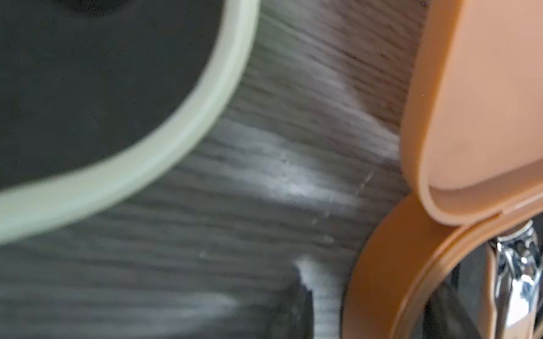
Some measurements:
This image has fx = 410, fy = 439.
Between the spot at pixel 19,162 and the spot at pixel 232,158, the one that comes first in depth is the spot at pixel 19,162.
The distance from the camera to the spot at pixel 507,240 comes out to 4 inches.
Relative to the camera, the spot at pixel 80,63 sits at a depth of 2 inches.
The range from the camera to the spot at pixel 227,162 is 3 inches.
